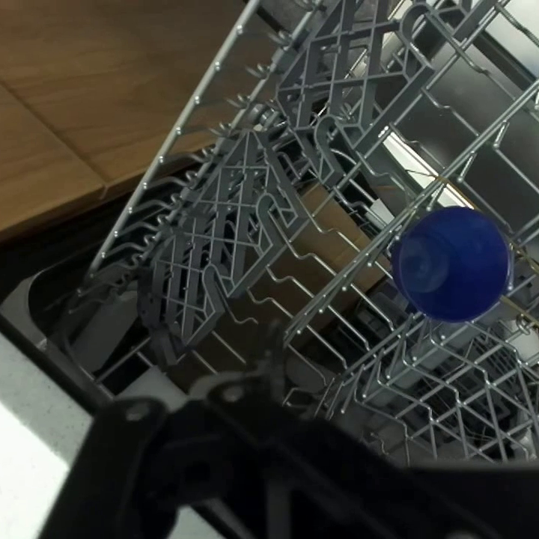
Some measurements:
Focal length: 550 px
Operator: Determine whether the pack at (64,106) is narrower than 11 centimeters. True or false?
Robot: not in view
Operator: The cup at (451,263): how wide?
Robot: 7.8 centimeters
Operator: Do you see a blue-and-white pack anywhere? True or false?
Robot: false
